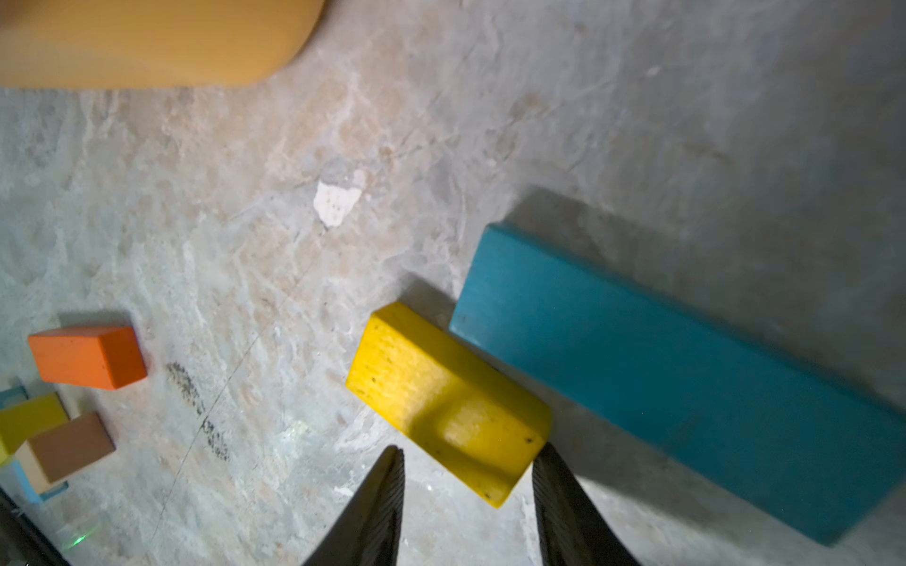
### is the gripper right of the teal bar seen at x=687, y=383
no

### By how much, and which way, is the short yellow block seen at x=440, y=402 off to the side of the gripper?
0.2 in to the left

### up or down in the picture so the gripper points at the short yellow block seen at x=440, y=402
up

